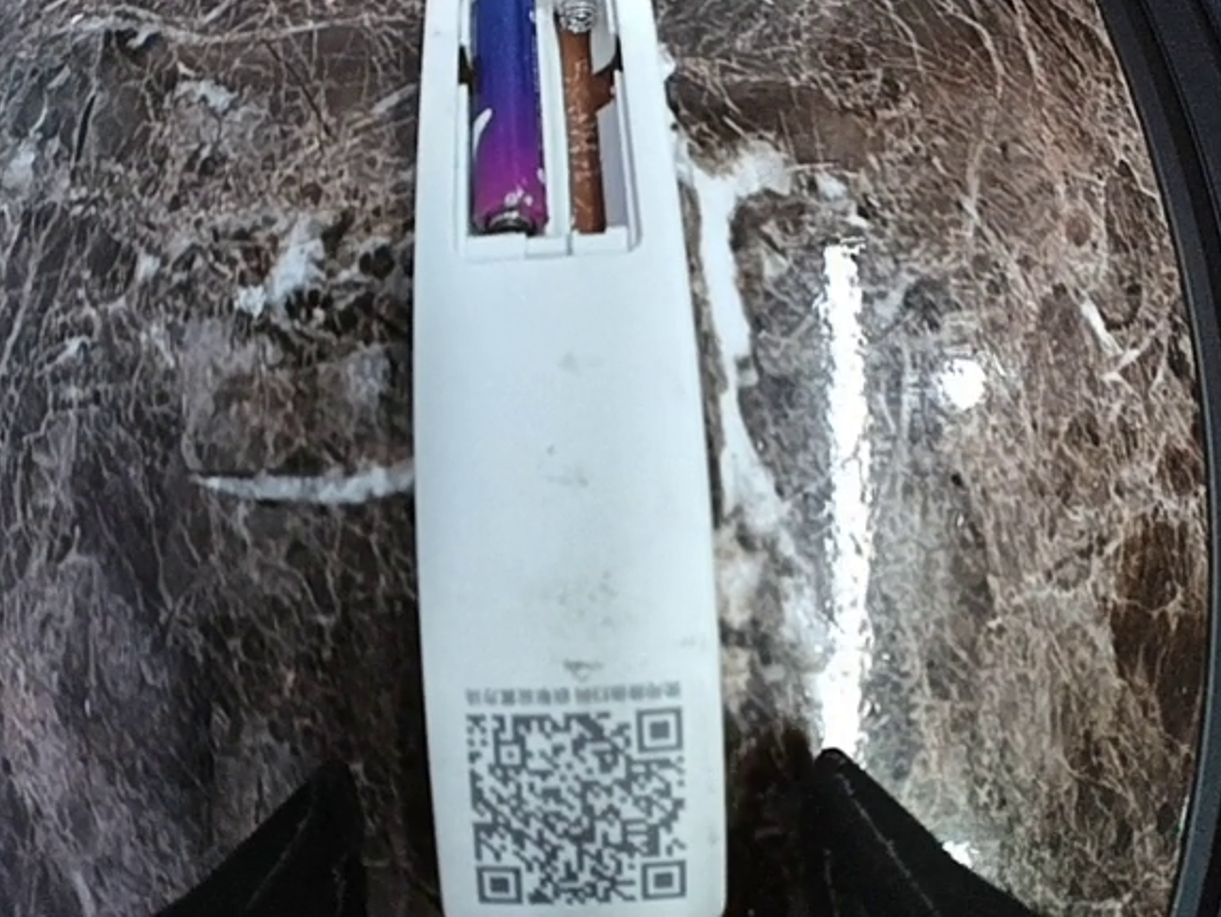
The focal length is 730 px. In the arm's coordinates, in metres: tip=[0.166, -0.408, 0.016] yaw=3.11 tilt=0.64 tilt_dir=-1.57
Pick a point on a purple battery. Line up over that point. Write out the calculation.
Purple battery: pixel (507, 109)
Going straight down, the gripper lands at: (584, 796)
Gap right in the image ≈ -0.009 m
Gap up in the image ≈ 0.095 m
Image right, in the arm's axes = (cos(yaw), sin(yaw)) = (cos(3.11), sin(3.11)) = (-1.000, 0.032)
Image up, in the arm's axes = (-sin(yaw), cos(yaw)) = (-0.032, -1.000)
Move = gap right * image right + gap up * image up = -0.009 * (-1.000, 0.032) + 0.095 * (-0.032, -1.000) = (0.006, -0.095) m
Goal = tip + move = (0.166, -0.408) + (0.006, -0.095) = (0.172, -0.503) m
Length of the move = sqrt(0.006^2 + (-0.095)^2) = 0.095 m
Already lined up (within 0.02 m)? 0.095 >= 0.02, so no
